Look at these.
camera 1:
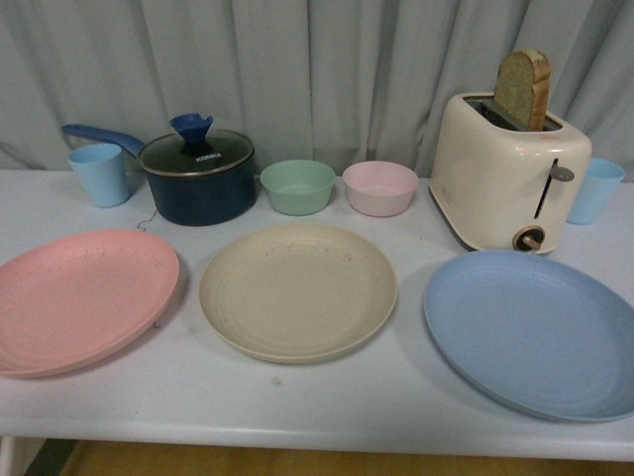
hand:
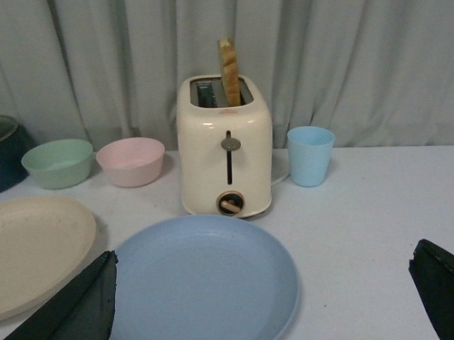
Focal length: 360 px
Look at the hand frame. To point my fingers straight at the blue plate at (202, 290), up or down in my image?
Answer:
down
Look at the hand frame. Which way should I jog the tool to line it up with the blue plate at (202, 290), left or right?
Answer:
left
